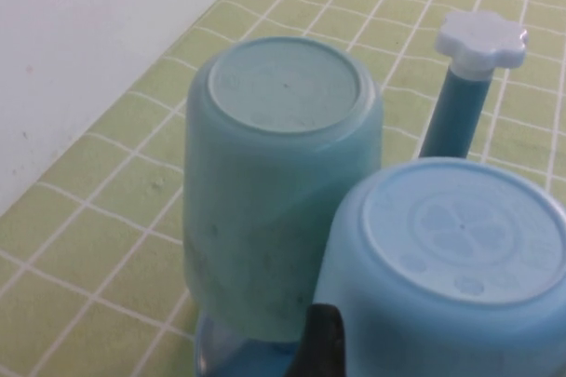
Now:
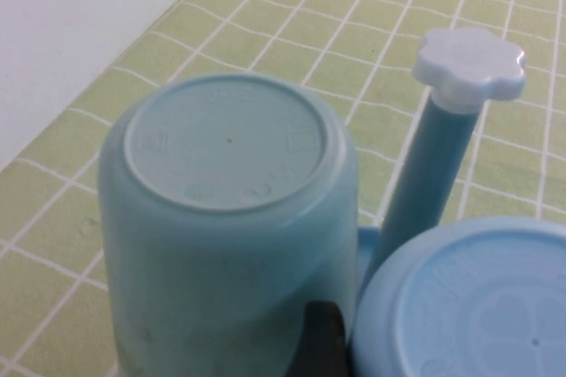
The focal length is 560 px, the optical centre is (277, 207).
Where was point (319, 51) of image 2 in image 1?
[348, 43]
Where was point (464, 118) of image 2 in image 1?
[476, 85]
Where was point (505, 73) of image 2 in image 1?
[508, 45]
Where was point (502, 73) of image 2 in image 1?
[505, 45]
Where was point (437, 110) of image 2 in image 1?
[455, 78]
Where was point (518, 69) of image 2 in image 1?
[519, 43]
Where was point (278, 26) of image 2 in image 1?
[311, 21]
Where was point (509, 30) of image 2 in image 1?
[524, 24]
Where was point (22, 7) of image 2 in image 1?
[96, 1]
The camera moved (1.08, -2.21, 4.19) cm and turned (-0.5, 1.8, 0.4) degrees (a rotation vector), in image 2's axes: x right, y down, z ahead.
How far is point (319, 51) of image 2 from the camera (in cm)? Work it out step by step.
Same point in image 1: (348, 43)
Lens distortion: small
Without the rotation = (348, 43) rotated by (0.5, -1.8, -0.4) degrees = (329, 38)
Shift in y = 38 - 51 = -13 px
Pixels from centre = 38 - 207 = -169 px
Depth = (focal length * move down - pixels from centre * move ahead) / shift = (560 * (-2.21) - (-169) * 4.19) / (-13) = (-1237.6 - (-708.11)) / (-13) = -529.49 / (-13) = 40.7 cm
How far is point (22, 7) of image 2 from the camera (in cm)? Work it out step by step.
Same point in image 1: (96, 1)
Lens distortion: small
Without the rotation = (96, 1) rotated by (0.5, -1.8, -0.4) degrees = (74, -5)
Shift in x = 74 - 22 = 52 px
Pixels from centre = 74 - 277 = -203 px
Depth = (focal length * move right - pixels from centre * move ahead) / shift = (560 * 1.08 - (-203) * 4.19) / 52 = (604.8 - (-850.57)) / 52 = 1455.37 / 52 = 28.0 cm
